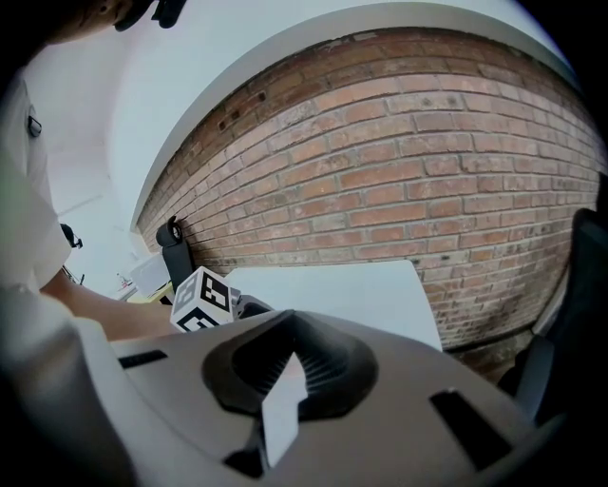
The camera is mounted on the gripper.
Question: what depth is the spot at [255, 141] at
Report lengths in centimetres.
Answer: ~39.9 cm

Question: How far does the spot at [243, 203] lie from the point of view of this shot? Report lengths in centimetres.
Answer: ~52.4 cm

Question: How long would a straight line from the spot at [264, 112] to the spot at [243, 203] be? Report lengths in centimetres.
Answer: ~32.4 cm

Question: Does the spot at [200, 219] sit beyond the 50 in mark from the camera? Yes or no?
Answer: No

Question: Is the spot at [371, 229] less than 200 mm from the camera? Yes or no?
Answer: No

